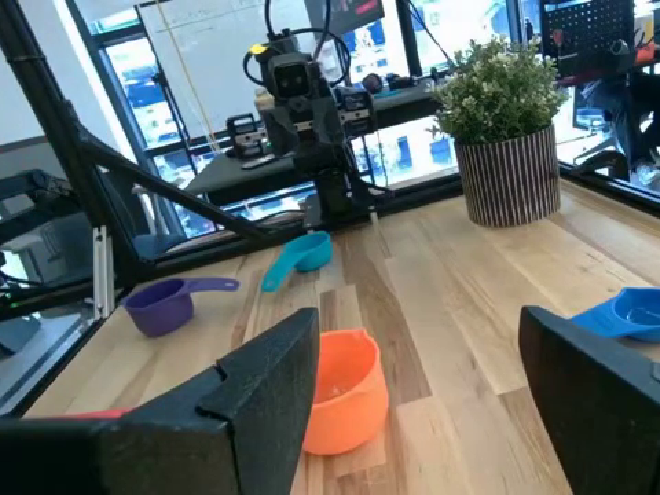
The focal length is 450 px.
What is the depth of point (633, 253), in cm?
46.2
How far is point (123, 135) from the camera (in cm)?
320.7
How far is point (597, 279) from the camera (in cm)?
43.4
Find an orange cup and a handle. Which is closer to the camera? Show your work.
Orange cup: pixel (351, 400), depth ≈ 28.9 cm
Handle: pixel (195, 283), depth ≈ 56.9 cm
Comparison: 28.9 < 56.9
Answer: orange cup
